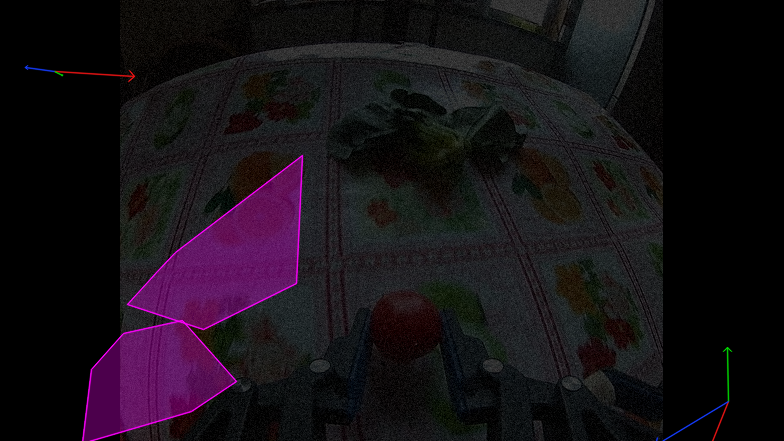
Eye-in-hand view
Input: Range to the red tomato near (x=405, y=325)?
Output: Looks like 3.9 inches.
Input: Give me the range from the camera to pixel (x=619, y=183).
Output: Depth: 9.2 inches.
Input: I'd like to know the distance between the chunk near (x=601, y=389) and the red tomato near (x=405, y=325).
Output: About 4.3 inches apart.
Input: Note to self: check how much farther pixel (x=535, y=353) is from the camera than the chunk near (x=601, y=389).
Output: The gap is 1.6 inches.
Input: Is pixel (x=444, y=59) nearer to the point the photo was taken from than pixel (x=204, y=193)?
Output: No.
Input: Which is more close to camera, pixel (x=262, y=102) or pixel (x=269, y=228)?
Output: It's pixel (x=269, y=228).
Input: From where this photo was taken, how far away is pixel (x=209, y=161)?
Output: 7.6 inches from the camera.
